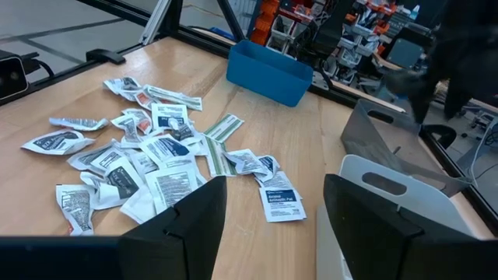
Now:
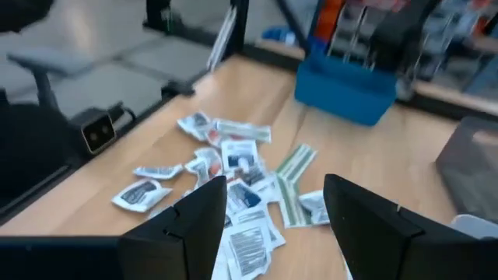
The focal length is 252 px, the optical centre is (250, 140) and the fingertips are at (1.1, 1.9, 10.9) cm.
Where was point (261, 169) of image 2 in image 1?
[190, 129]
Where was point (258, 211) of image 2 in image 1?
[186, 159]
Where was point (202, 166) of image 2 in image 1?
[130, 122]
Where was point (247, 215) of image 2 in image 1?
[174, 161]
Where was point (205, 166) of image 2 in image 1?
[134, 122]
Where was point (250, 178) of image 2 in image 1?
[180, 135]
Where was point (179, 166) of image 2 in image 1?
[104, 121]
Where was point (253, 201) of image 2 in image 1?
[181, 152]
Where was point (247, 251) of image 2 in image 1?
[174, 190]
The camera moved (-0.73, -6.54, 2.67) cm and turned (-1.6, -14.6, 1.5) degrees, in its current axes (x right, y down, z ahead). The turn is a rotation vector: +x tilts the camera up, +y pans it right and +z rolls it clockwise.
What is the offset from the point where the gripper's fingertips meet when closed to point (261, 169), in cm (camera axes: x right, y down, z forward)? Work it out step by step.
Match in image 1: (190, 129)
Lens distortion: small
Without the rotation = (190, 129) rotated by (1.6, 14.6, -1.5) degrees = (255, 123)
Disparity in y = 123 − 169 = -46 px
Pixels from centre = 123 − 140 = -17 px
Depth = (focal length × move down − pixels from centre × move ahead) ÷ disparity = (252 × (-6.54) − (-17) × 2.67) ÷ (-46) = (-1648.08 − (-45.39)) ÷ (-46) = -1602.69 ÷ (-46) = 34.8 cm
Right of the camera ≈ 1.4 cm
Down from the camera ≈ 4.1 cm
From the fingertips = (right, down, depth) − fingertips = (1.4, 4.1, 34.8) − (1.1, 1.9, 10.9) = (0.3, 2.2, 23.9) cm
Would the fingertips close on that exact spot? no
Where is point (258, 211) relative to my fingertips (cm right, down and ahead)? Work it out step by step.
Match in image 1: (186, 159)
Lens distortion: small
Without the rotation = (186, 159) rotated by (1.6, 14.6, -1.5) degrees = (252, 152)
Disparity in y = 152 − 211 = -59 px
Pixels from centre = 152 − 140 = 12 px
Depth = (focal length × move down − pixels from centre × move ahead) ÷ disparity = (252 × (-6.54) − 12 × 2.67) ÷ (-59) = (-1648.08 − 32.04) ÷ (-59) = -1680.12 ÷ (-59) = 28.5 cm
Right of the camera = (x − centre x) × depth ÷ focal length = (258 − 250) × 28.5 ÷ 252 = 0.9 cm
Down from the camera = (y − centre y) × depth ÷ focal length = (211 − 140) × 28.5 ÷ 252 = 8.0 cm
From the fingertips = (right, down, depth) − fingertips = (0.9, 8.0, 28.5) − (1.1, 1.9, 10.9) = (-0.2, 6.1, 17.6) cm
Would the fingertips close on that exact spot? no
